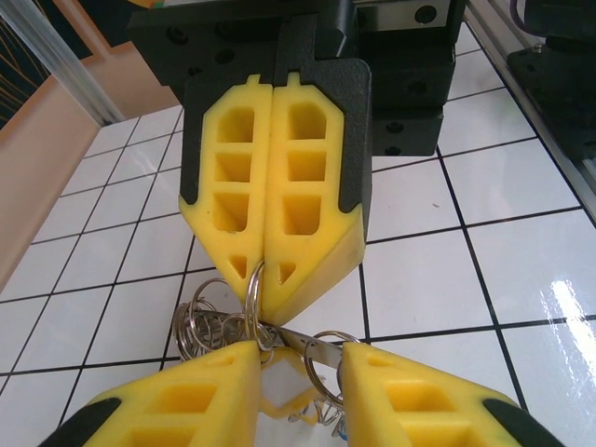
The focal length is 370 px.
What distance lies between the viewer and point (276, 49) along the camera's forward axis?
104 millimetres

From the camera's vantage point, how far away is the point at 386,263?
13.69 inches

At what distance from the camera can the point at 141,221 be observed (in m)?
0.509

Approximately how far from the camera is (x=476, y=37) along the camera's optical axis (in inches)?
20.92

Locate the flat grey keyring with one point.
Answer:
(321, 352)

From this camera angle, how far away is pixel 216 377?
7.2cm

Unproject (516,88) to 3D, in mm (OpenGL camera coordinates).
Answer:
(264, 165, -438)

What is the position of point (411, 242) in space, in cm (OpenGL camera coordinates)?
(11.0, -1.6, -35.3)

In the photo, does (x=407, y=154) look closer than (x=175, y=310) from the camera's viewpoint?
Yes

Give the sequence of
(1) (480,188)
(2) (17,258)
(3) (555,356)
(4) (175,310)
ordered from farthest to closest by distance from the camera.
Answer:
(2) (17,258), (4) (175,310), (1) (480,188), (3) (555,356)

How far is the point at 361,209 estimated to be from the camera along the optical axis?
0.092 meters

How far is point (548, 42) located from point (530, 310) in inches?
10.89

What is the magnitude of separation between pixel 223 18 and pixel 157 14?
2.3 centimetres

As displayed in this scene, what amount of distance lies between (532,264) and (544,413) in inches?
4.57

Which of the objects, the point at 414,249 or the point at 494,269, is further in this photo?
the point at 414,249

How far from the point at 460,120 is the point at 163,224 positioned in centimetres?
39.5

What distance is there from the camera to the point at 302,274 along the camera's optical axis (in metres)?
0.095

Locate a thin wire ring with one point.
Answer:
(251, 289)

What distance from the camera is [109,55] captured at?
0.714 meters
